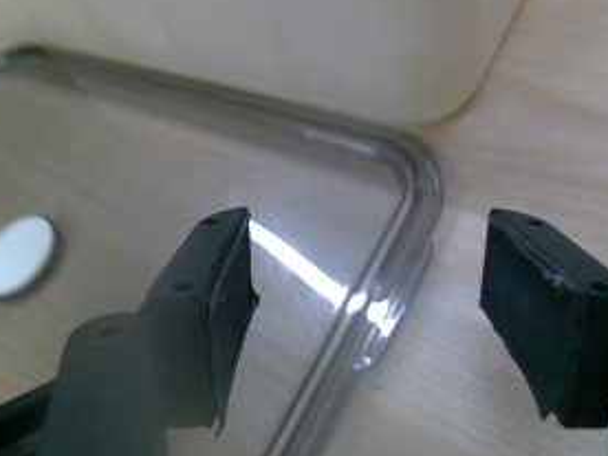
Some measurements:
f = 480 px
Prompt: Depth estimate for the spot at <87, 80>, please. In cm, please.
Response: 25.6 centimetres

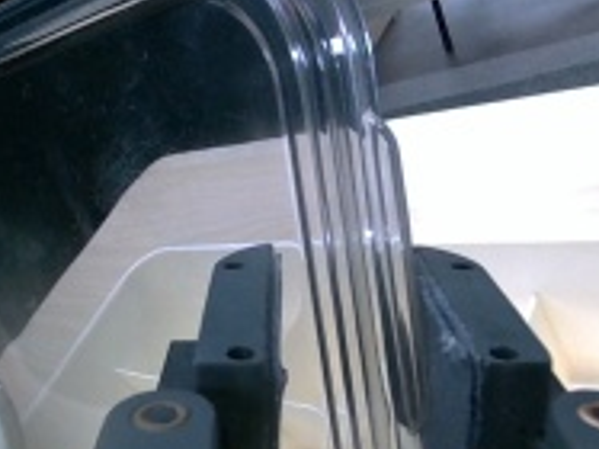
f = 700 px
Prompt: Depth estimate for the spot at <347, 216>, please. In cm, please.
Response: 9.3 centimetres

